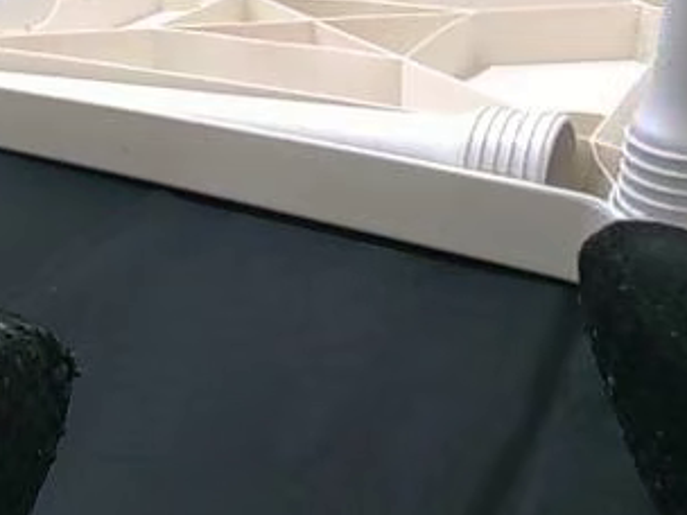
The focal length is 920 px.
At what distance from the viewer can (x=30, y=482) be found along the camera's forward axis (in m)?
0.089

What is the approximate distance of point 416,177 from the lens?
33.1 centimetres

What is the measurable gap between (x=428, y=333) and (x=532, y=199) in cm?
6.8

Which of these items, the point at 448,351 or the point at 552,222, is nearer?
the point at 448,351

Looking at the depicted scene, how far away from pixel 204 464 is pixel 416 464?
0.172ft

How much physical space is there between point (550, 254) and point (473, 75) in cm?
20.8

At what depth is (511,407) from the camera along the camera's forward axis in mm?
246

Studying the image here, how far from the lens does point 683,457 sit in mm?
81

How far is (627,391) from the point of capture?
0.296ft

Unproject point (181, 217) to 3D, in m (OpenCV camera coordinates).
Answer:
(-0.063, -0.016, 0.356)

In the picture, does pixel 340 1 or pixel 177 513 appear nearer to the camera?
pixel 177 513

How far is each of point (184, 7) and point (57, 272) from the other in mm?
367

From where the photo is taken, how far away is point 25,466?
0.283 feet

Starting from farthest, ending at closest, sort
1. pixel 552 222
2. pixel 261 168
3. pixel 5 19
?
pixel 5 19 → pixel 261 168 → pixel 552 222

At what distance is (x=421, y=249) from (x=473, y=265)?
0.022 m

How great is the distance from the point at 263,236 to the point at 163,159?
6.5 centimetres

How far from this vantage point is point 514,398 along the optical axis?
24.9 centimetres

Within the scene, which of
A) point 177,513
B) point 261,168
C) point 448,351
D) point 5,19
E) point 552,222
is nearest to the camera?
point 177,513

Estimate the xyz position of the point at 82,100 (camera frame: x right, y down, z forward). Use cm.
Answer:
(-11.3, -6.8, 39.1)

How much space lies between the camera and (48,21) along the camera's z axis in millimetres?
568

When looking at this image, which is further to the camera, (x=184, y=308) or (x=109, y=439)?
(x=184, y=308)

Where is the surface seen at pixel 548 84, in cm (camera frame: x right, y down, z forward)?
(10.5, -9.0, 48.0)

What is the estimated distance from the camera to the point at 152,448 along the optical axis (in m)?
0.233
